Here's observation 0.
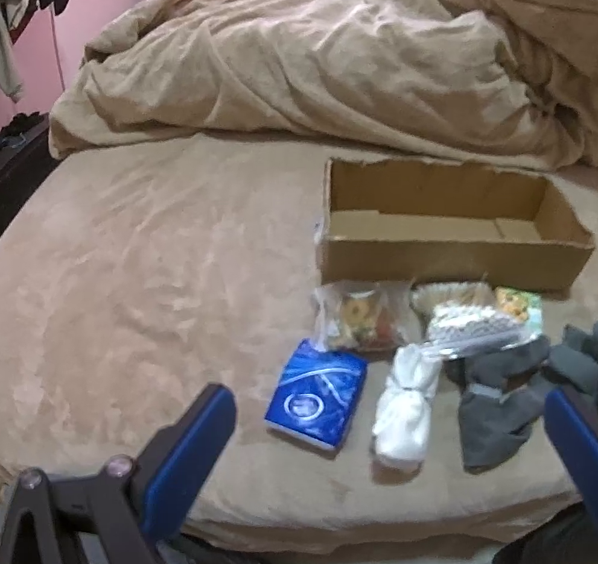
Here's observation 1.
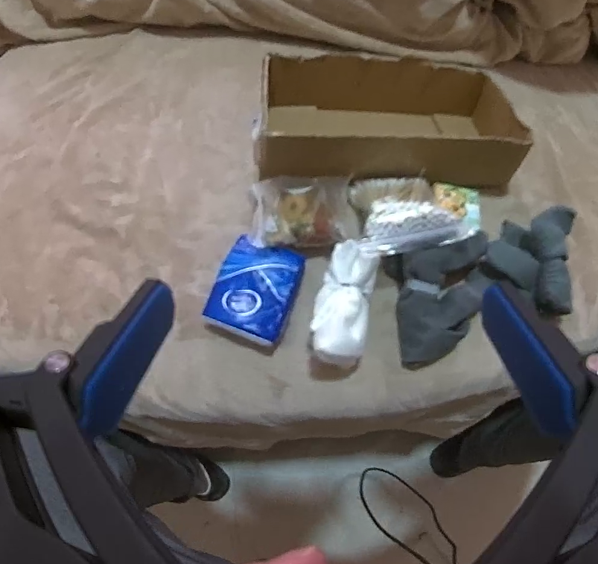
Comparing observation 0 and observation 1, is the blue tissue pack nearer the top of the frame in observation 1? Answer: yes
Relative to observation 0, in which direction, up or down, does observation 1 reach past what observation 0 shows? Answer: down
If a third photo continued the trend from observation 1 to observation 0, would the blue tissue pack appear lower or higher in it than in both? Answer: lower
